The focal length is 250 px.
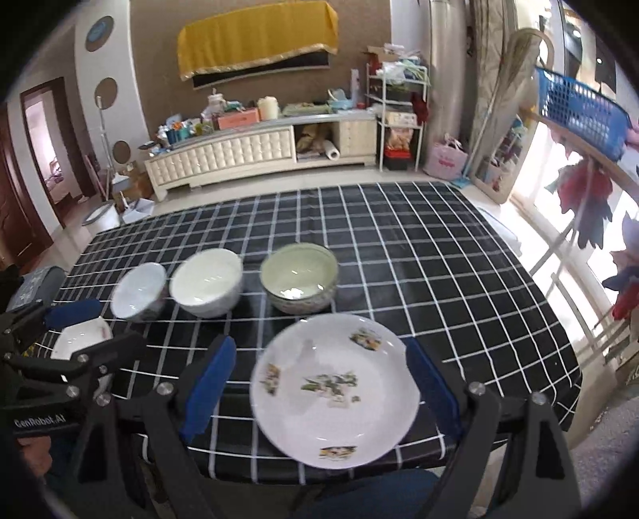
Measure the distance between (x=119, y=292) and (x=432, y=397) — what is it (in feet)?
1.433

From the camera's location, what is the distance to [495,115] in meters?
1.151

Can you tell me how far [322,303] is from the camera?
29.0 cm

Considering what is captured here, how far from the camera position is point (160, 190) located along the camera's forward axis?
1517 millimetres

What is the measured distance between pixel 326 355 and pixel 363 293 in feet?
0.363

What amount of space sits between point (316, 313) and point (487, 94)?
1889 millimetres

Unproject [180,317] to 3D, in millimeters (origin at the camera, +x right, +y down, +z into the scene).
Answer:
(-214, 70, 326)

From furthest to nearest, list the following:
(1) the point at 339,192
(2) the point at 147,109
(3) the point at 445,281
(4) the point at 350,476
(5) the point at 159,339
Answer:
(2) the point at 147,109 > (1) the point at 339,192 > (3) the point at 445,281 > (5) the point at 159,339 > (4) the point at 350,476

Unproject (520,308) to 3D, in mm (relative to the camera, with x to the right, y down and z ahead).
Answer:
(323, 61, 293)

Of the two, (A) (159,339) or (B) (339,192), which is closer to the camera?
(A) (159,339)

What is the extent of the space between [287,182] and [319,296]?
1.404 m

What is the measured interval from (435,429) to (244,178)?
1786 mm

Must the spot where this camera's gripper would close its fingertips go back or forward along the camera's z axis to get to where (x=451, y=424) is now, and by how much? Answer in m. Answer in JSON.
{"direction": "back", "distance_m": 0.065}

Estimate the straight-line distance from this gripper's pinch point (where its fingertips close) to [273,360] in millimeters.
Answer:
148

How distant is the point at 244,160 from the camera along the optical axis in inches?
58.95

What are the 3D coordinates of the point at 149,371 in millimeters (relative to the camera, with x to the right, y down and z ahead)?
(-239, 141, 259)

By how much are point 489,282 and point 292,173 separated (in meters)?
1.554

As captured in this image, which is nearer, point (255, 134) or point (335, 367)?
point (335, 367)

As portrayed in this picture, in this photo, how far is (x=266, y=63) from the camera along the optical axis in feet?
3.989

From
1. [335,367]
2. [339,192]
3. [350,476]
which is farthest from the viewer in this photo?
[339,192]

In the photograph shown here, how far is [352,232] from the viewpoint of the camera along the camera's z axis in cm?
44.3

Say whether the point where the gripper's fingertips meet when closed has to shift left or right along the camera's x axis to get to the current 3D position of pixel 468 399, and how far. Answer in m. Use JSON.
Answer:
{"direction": "right", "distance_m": 0.052}

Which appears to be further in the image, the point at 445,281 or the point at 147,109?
the point at 147,109

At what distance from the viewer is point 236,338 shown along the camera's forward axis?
0.986 ft

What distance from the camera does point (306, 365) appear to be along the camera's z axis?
266 millimetres

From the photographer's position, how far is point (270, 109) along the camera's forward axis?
1.291 m

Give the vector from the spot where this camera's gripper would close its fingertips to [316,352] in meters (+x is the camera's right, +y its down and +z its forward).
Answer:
(-0.005, 0.058, 0.145)
